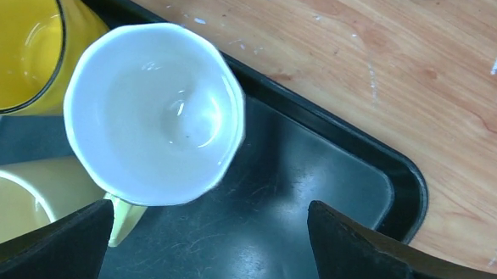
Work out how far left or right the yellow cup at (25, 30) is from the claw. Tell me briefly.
That's 14.0 centimetres left.
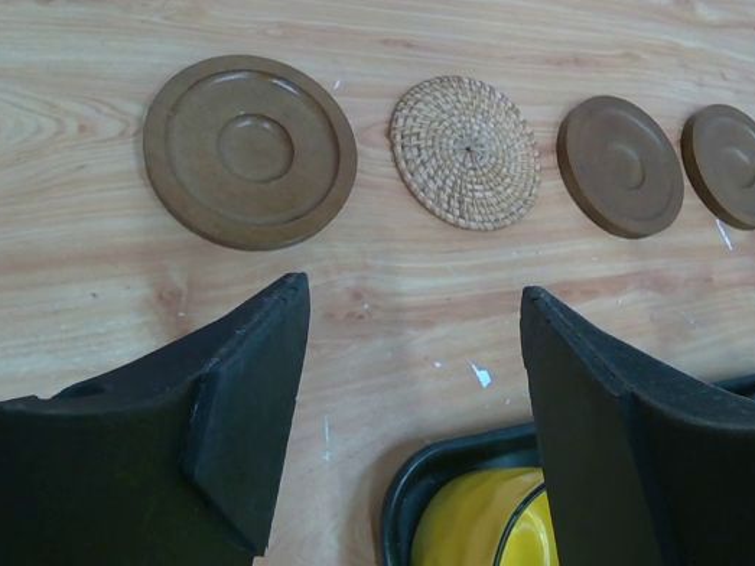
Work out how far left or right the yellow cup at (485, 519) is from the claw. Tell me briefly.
That's 2.9 centimetres right.
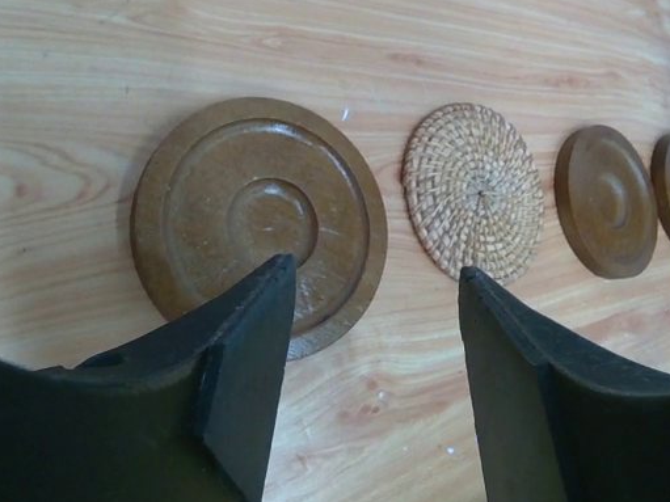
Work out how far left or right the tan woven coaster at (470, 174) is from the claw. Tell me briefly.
That's 5.0 centimetres right.
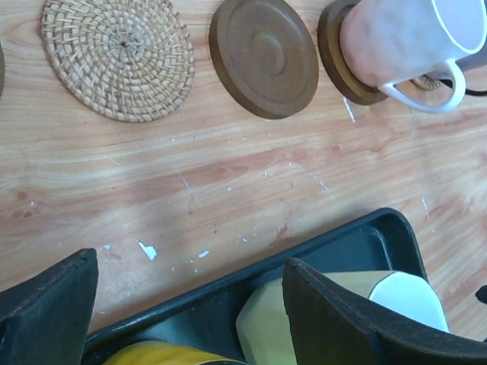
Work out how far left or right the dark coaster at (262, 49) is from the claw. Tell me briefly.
That's 5.5 centimetres right.
